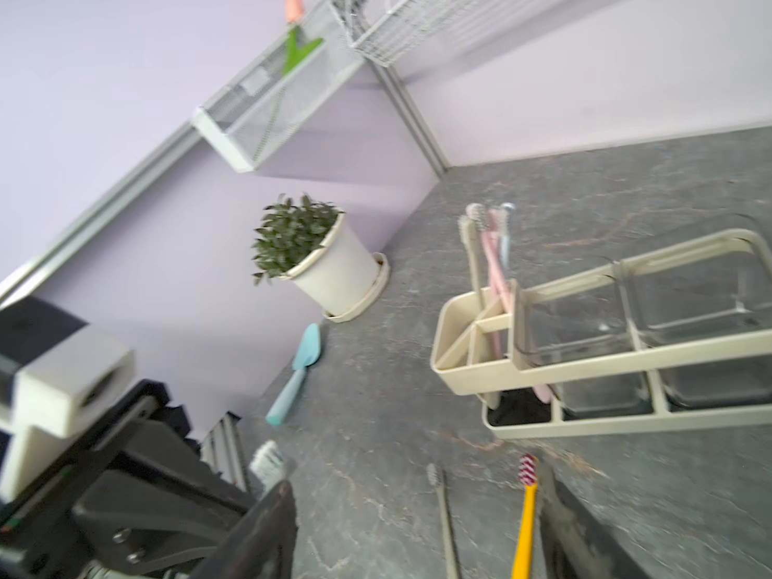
Relative to my fingertips, how far to the side is the holder at (x=617, y=369)?
A: 13.0 cm right
B: 13.0 cm left
A
Would the holder at (x=617, y=369) remain out ahead of the end effector after it moves 30 cm forward?
A: Yes
B: No
B
